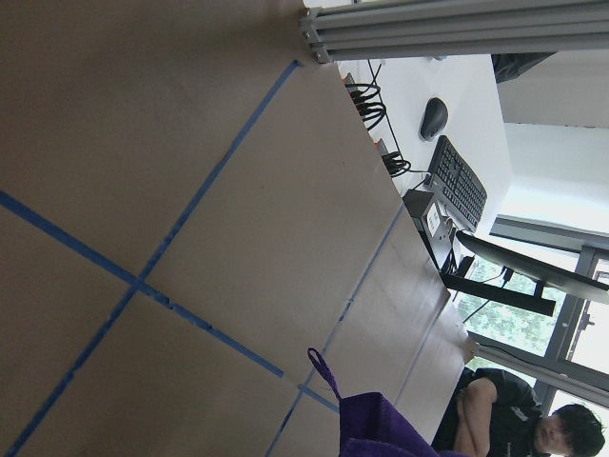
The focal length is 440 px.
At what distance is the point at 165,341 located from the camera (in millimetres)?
510

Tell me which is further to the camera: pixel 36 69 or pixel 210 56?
pixel 210 56

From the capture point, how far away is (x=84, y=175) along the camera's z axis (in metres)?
0.404

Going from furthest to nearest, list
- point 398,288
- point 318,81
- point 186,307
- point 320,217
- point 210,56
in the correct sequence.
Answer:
1. point 398,288
2. point 320,217
3. point 318,81
4. point 186,307
5. point 210,56

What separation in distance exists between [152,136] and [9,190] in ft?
0.453

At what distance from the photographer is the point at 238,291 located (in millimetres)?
582

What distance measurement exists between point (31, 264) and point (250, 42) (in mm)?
330

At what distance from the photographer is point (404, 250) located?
92.8cm

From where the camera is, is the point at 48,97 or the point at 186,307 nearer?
the point at 48,97

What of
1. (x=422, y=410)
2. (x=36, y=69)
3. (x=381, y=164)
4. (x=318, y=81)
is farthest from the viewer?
(x=422, y=410)

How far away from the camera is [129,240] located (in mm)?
451

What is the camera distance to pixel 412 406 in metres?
1.152

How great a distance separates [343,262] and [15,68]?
536 millimetres

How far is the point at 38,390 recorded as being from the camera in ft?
1.348

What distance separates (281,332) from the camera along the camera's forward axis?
67.1 cm

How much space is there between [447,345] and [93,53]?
1157 millimetres

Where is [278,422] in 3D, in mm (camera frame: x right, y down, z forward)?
(-43, 308, 714)

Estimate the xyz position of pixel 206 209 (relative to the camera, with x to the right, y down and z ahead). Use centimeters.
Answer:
(-11.5, -2.5, 51.5)

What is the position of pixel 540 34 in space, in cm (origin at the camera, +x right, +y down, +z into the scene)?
(22.3, -18.6, 41.7)

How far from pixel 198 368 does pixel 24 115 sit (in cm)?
34.7

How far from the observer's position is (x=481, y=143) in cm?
140.7

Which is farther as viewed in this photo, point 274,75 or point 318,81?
point 318,81

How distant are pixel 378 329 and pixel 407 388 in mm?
289
